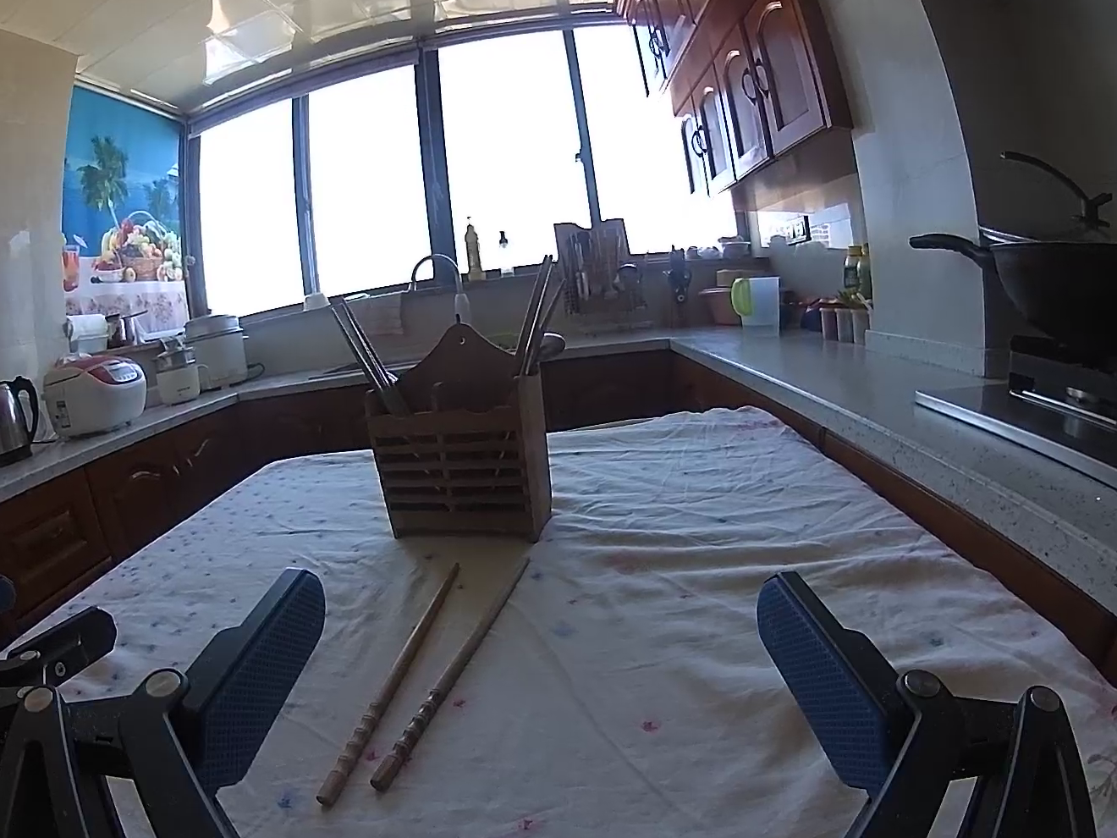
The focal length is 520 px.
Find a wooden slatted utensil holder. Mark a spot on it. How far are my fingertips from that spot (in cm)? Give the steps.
Where the fingertips would meet: at (541, 565), depth ≈ 12.9 cm
Wooden slatted utensil holder: at (463, 465), depth ≈ 43.5 cm
Ahead = object depth − fingertip depth = 43.5 − 12.9 = 30.6 cm
Right of the fingertips ≈ -6.3 cm
Down from the fingertips ≈ 0.0 cm
Straight-line distance = √(ahead² + right² + down²) = √(30.6² + (-6.3)² + 0.0²) = 31.2 cm
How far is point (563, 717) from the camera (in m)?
0.228
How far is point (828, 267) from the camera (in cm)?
139.7
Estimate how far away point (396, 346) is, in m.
2.042
